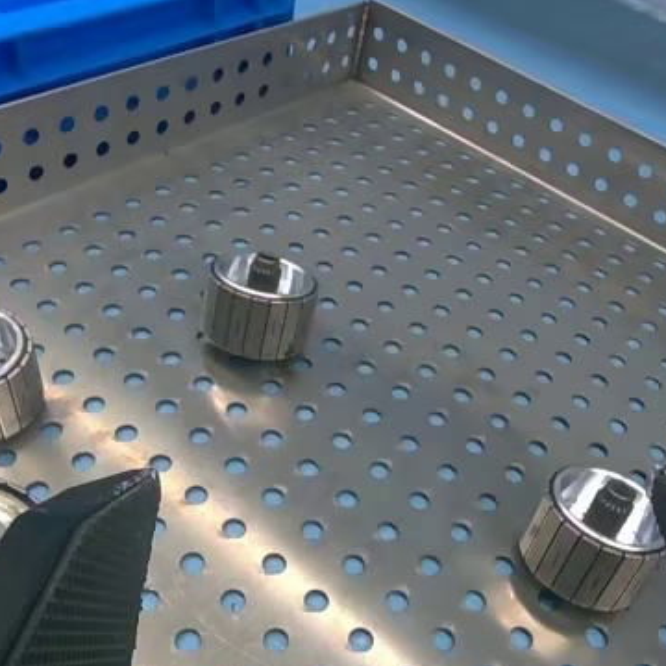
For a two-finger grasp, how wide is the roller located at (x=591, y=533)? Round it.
That'd be about 3 centimetres.
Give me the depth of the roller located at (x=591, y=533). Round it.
Its depth is about 20 centimetres.
